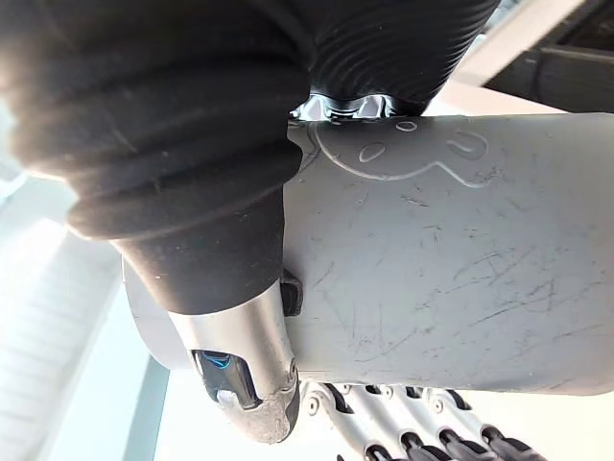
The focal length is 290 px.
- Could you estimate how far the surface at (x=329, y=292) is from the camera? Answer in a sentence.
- The camera is 7.9 cm from the surface at (x=329, y=292).
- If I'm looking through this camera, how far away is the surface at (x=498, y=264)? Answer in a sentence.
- Its depth is about 7.8 cm.
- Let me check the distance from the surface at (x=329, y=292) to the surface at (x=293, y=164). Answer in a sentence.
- My estimate is 3.8 cm.
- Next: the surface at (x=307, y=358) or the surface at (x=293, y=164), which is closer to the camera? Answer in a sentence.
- Pretty sure it's the surface at (x=293, y=164).
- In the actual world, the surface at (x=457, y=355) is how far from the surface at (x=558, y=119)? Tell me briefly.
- Just about 7.6 cm.
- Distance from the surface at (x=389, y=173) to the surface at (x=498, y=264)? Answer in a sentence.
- That's roughly 3.8 cm.
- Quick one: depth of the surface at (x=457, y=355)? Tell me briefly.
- About 8.1 cm.
